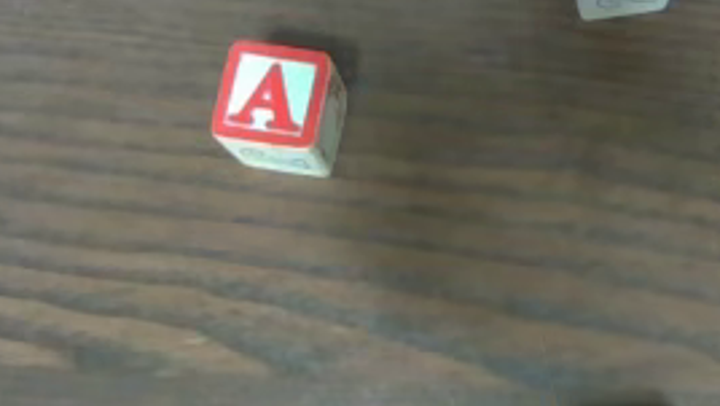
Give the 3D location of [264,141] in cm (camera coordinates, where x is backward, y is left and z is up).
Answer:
(-26.0, 2.5, 1.7)

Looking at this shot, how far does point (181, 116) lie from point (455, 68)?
89mm

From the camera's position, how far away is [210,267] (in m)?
0.285

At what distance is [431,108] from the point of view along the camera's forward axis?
28.6cm

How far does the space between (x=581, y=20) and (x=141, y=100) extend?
0.145 meters

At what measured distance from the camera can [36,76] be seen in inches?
12.17

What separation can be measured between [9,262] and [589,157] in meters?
0.183

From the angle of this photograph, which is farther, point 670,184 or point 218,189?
point 218,189

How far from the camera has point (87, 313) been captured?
0.287 m

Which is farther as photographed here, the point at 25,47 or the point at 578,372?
the point at 25,47

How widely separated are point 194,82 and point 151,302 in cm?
7.2

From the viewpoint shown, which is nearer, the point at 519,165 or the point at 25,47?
the point at 519,165

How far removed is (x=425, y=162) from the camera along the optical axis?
28.2 cm

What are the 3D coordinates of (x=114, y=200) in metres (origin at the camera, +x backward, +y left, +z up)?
(-0.295, 0.074, 0.001)

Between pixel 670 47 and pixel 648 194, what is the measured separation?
0.170 feet

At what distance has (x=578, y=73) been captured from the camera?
281 millimetres

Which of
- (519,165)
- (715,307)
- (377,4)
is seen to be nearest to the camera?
(715,307)

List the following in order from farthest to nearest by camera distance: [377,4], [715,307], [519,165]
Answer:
[377,4]
[519,165]
[715,307]

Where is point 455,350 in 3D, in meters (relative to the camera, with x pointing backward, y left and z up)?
(-0.267, -0.030, -0.045)

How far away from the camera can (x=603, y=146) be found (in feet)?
0.900

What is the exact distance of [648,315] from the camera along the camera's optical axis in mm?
259

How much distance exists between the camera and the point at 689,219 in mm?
264

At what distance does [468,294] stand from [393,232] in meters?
0.031
